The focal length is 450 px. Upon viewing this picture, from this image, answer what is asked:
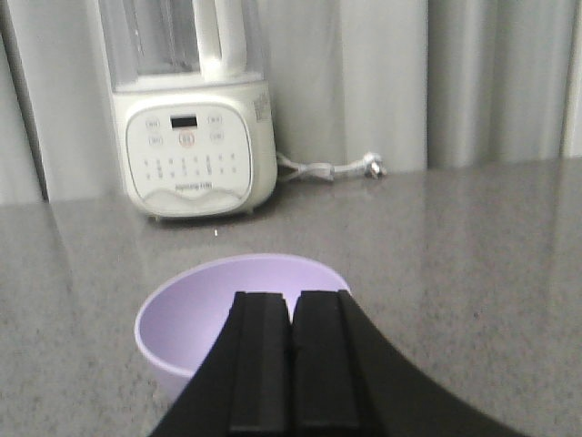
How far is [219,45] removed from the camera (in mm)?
560

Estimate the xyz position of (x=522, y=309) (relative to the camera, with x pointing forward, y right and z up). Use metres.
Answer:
(0.356, 0.180, -0.082)

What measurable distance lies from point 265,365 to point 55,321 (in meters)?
0.374

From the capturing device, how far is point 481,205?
1.900ft

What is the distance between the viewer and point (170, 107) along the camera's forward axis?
20.75 inches

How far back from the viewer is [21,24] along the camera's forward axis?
0.664m

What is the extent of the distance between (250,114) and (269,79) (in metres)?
0.178

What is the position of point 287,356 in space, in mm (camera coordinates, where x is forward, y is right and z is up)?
(86, -1, -29)

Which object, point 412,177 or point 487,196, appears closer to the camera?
point 487,196

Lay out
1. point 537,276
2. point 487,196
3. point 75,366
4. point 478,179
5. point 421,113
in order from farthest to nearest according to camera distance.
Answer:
point 421,113 → point 478,179 → point 487,196 → point 537,276 → point 75,366

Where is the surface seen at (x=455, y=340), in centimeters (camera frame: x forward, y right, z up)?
(32.7, 11.7, -9.7)

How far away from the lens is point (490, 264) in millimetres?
429

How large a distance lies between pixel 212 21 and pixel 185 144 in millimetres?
157

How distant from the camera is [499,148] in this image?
31.05 inches

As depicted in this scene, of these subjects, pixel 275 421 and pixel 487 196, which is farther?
pixel 487 196

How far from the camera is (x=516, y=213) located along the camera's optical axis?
0.544 metres

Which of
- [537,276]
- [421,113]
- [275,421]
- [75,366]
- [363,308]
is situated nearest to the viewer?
[275,421]

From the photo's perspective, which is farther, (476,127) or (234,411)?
(476,127)

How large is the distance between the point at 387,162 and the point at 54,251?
50.6cm

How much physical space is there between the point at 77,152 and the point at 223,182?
32.1 cm

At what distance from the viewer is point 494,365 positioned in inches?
11.79

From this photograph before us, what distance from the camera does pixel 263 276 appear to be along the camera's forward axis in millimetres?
339

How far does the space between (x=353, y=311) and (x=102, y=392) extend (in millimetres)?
264
